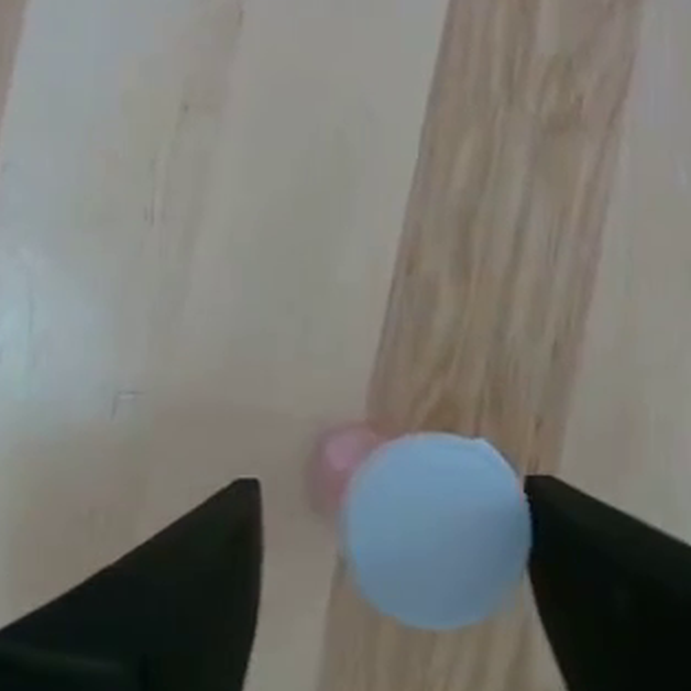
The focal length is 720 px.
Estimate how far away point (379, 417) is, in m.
0.164
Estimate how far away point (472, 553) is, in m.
0.106
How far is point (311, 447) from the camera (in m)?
0.162
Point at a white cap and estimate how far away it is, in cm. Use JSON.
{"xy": [439, 529], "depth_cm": 10.6}
